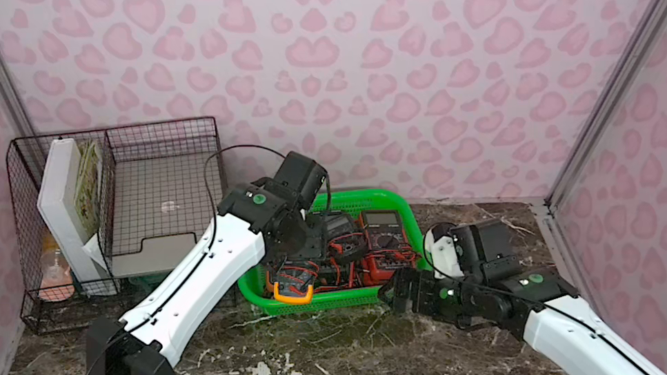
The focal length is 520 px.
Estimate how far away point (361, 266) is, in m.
1.05
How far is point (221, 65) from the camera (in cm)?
100.5
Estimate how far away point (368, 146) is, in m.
1.15
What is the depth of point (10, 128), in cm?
105.7
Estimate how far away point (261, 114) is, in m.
1.09
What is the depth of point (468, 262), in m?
0.67
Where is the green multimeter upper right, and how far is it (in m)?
(347, 242), 0.977 m
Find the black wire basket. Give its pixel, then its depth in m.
(88, 208), 0.976 m
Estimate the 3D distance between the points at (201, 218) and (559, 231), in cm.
86.5
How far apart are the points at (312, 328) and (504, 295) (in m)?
0.48
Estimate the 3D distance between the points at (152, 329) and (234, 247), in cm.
12.8
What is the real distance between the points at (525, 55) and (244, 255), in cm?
75.1
